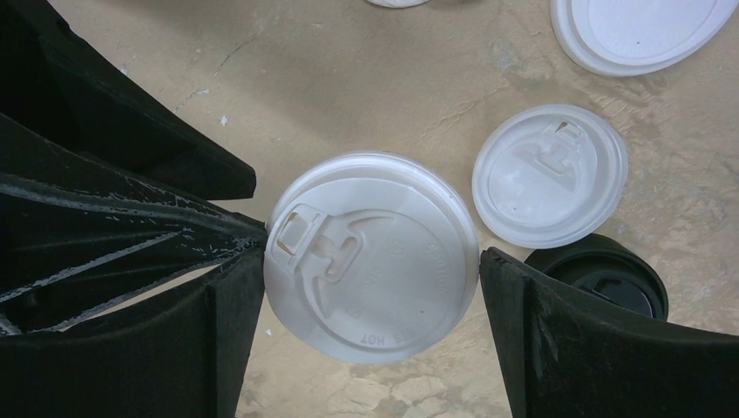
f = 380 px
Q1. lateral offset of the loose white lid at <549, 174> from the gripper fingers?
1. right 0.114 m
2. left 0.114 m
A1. 1

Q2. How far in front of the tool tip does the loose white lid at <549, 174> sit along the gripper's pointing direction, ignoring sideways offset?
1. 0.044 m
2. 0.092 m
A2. 2

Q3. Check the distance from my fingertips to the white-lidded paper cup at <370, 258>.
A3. 0.007 m

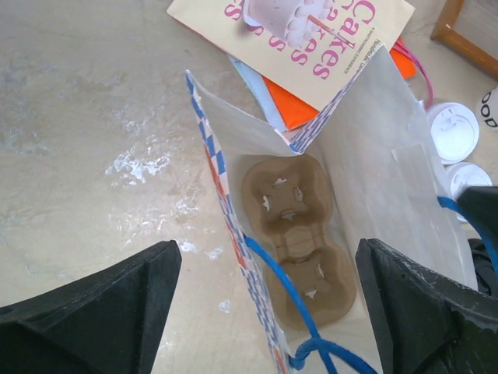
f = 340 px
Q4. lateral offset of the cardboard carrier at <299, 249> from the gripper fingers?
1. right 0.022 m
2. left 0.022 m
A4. 1

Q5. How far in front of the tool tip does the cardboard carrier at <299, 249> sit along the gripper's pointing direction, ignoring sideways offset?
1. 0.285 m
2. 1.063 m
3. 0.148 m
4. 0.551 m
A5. 3

